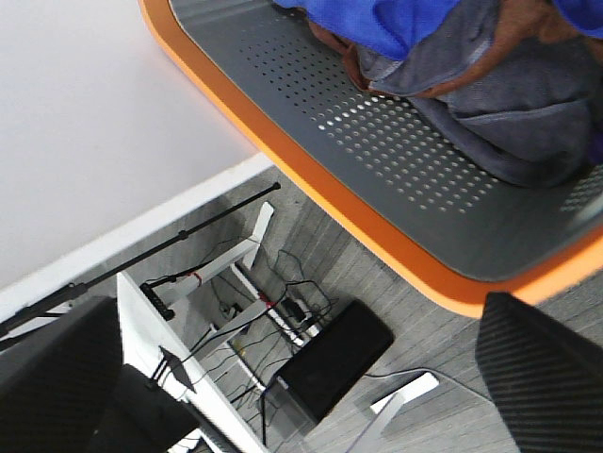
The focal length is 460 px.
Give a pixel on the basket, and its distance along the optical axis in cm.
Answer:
[377,142], 38.1 cm

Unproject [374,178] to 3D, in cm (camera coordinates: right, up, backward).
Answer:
(5.7, 2.1, -35.2)

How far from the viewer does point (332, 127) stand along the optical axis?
1.249ft

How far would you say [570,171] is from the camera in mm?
326

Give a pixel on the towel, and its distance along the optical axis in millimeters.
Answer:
(404, 25), 349 millimeters

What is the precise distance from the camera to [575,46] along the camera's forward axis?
12.24 inches

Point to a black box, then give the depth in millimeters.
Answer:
(329,363), 1544 millimeters

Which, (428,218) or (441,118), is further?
(441,118)

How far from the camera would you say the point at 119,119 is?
34.4 centimetres

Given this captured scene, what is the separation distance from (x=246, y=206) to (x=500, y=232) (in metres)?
1.900

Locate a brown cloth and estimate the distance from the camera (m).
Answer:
(522, 28), 0.319 m

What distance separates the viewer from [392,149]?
0.381 meters

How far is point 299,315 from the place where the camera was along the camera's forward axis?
209.4 centimetres

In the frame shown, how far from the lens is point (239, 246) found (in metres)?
2.299

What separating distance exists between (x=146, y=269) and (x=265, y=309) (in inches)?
50.50

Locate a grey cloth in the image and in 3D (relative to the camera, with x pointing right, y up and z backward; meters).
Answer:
[528, 112], at (0.158, 0.064, -0.324)

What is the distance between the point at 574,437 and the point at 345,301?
5.985 ft

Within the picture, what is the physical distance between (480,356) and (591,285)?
112.8cm

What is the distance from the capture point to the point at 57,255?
26.8cm

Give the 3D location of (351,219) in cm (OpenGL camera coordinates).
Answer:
(3.6, -0.9, -31.9)

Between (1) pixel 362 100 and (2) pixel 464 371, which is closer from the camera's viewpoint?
(1) pixel 362 100

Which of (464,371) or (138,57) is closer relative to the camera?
(138,57)
